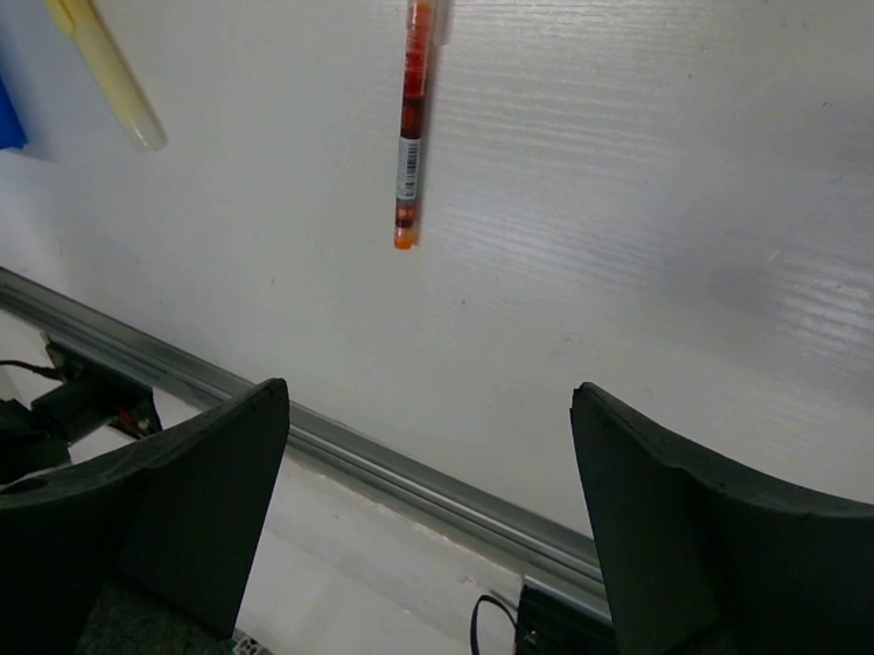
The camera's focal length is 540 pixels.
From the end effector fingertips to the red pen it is 5.3 inches.
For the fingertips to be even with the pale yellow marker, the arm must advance 9.4 inches.
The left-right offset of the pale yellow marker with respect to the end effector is 7.8 inches to the left.
